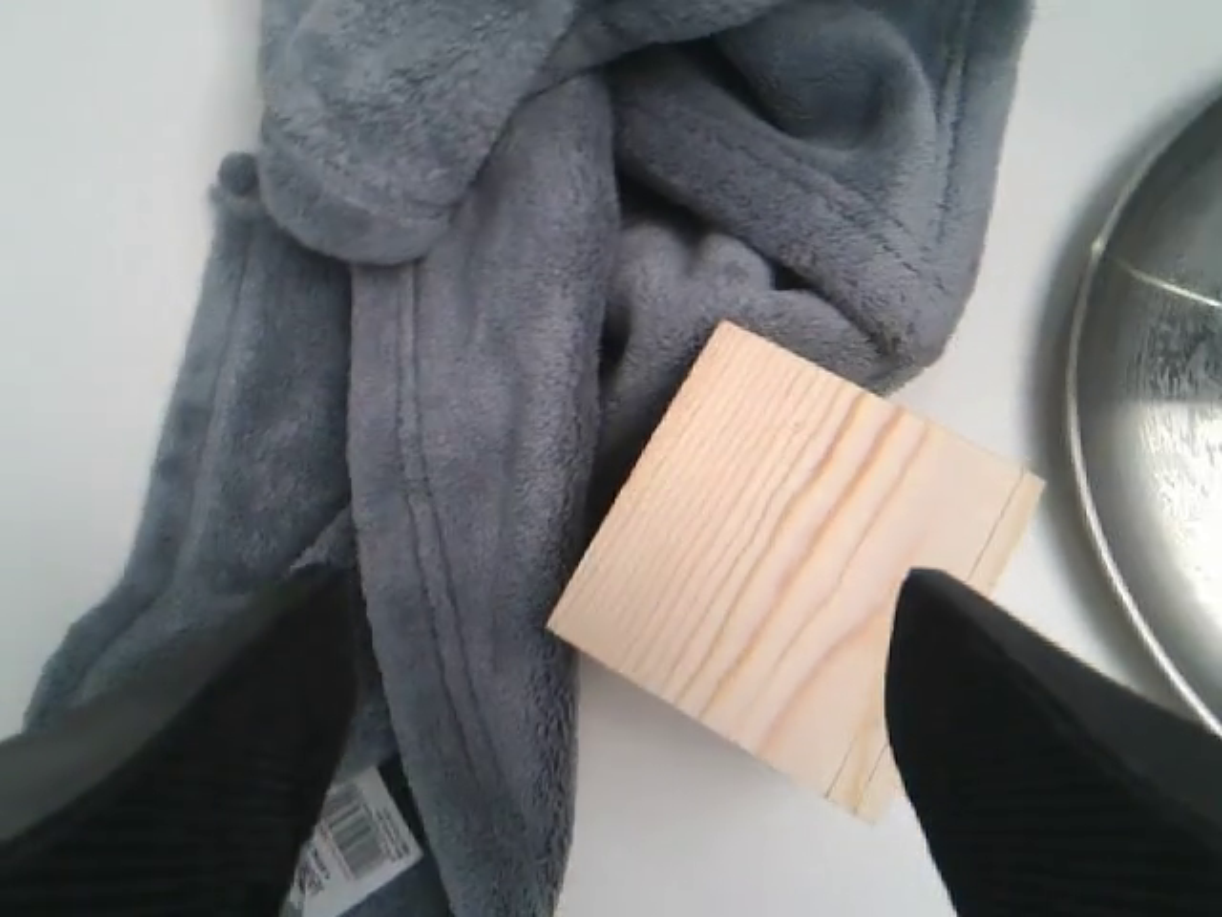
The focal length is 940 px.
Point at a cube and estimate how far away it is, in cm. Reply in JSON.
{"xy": [804, 575], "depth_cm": 20.4}
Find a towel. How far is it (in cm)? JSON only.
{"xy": [478, 381], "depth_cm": 25.2}
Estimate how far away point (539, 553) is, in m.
0.23
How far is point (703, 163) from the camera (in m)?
0.25
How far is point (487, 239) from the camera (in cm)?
26.4
